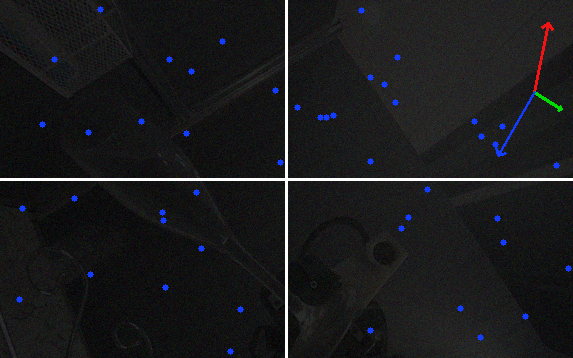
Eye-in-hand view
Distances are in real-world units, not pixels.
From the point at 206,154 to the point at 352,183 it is 39.2 centimetres.
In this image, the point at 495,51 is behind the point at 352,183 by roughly 106.5 centimetres.
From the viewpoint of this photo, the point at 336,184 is 79.4 centimetres away.
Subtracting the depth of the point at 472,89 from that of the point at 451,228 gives -134.6 centimetres.
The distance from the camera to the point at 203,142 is 81.6 centimetres.
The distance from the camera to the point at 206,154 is 80.9 centimetres.
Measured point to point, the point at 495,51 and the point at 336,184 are 165.5 centimetres apart.
